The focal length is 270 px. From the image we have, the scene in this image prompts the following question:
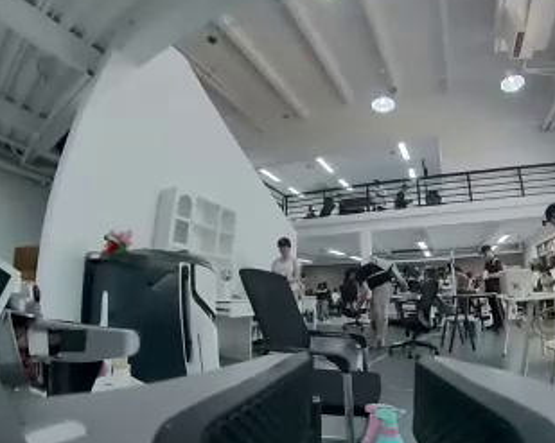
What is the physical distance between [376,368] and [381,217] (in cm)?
387.6

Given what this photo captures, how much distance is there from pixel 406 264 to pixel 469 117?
3.844 meters

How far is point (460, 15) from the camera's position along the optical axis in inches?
134.38

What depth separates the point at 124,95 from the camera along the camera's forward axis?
2.532m

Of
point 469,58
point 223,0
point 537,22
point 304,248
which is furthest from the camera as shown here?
point 304,248

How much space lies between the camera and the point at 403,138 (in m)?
5.846

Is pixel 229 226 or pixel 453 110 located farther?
pixel 453 110

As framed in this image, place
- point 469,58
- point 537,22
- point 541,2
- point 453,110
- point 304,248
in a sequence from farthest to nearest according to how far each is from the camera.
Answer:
point 304,248, point 453,110, point 469,58, point 537,22, point 541,2

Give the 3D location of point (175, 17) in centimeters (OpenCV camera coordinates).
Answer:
(-65.7, -114.2, 138.6)

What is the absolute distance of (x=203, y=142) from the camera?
3.483m

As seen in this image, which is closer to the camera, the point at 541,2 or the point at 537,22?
the point at 541,2

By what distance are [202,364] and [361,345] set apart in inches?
36.50

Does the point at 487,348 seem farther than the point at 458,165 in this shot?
No

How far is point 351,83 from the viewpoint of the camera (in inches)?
237.81

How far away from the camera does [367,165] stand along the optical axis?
6.918 metres

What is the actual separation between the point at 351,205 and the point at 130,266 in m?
5.753

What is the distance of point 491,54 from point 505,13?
1.595 metres

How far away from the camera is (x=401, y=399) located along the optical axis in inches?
65.17

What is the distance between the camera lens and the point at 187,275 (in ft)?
5.229

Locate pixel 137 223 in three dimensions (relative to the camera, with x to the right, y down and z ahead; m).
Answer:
(-1.374, 0.017, 2.691)

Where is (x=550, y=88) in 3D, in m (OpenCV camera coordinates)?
(5.731, -3.098, 3.607)

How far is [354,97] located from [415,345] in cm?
601.7

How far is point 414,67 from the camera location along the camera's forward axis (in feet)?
16.331
